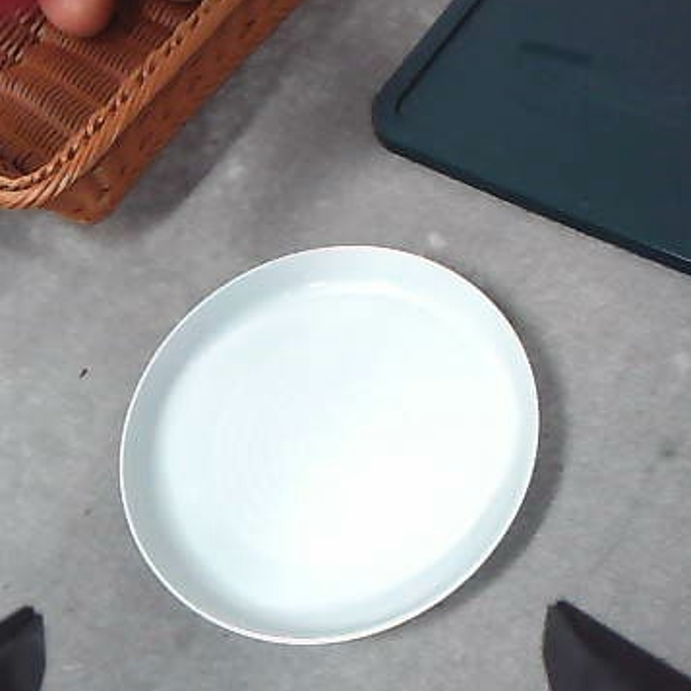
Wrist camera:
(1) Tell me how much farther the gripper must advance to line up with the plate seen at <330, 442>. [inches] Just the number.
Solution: 10.0
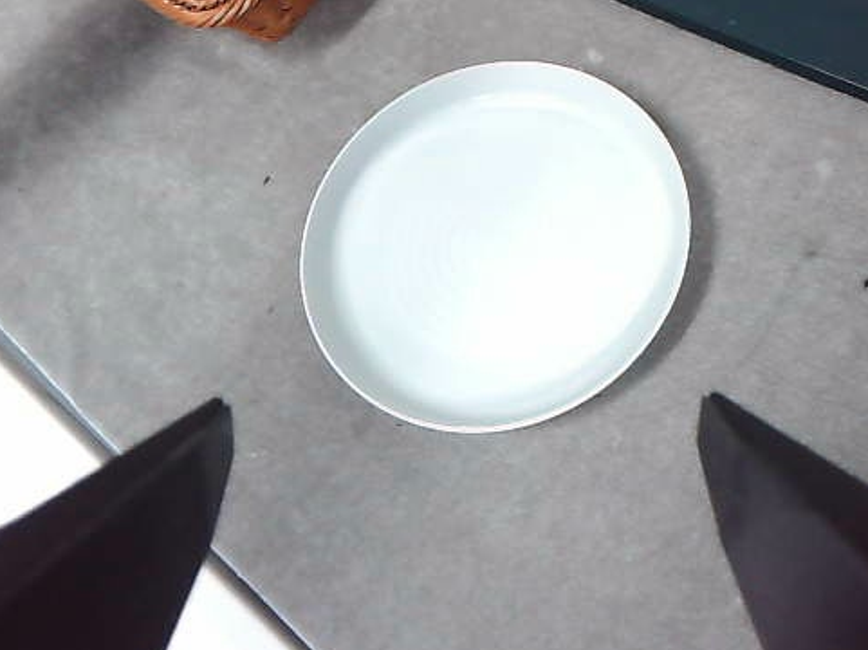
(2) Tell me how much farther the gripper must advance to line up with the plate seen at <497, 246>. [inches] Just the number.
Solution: 9.9
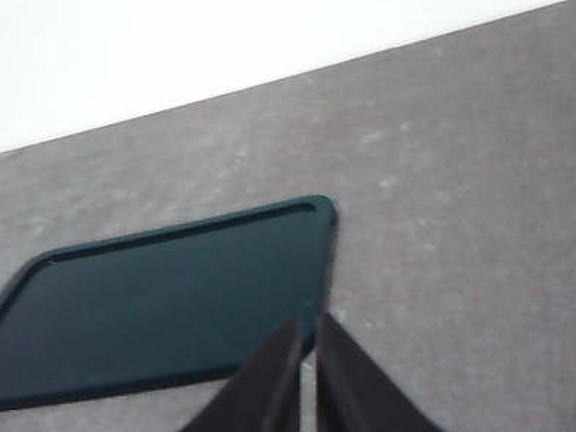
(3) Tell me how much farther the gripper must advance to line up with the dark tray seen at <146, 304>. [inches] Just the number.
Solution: 11.1
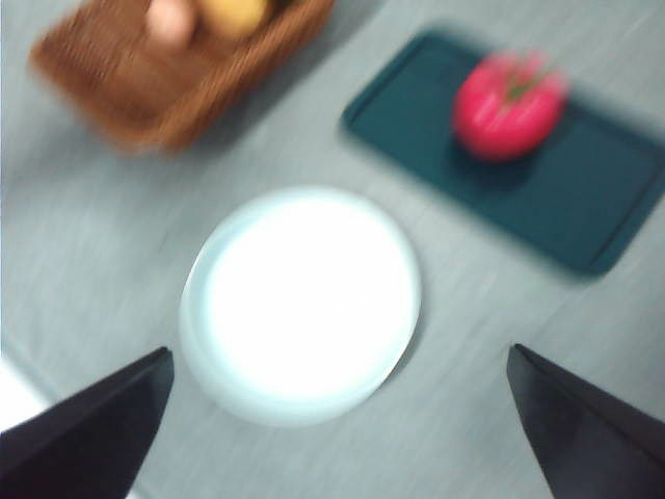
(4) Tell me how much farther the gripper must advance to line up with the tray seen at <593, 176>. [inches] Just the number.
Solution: 11.2
